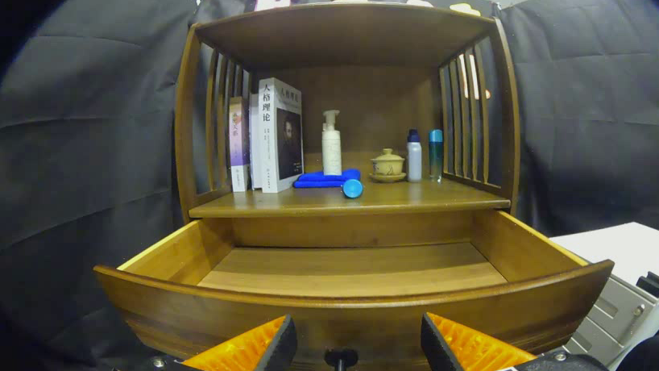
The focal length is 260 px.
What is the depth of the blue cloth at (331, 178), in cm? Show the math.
Physical size ≈ 14.4 cm
Edges: (295, 182), (360, 176)
Size in pixels = sqrt((360 - 295)^2 + (182 - 176)^2) = 65 px
Depth = focal length * physical size / size in pixels = 260 * 14.4 / 65 = 57.6 cm
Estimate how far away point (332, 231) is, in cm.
49.3
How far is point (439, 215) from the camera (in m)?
0.49
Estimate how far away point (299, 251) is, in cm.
48.5
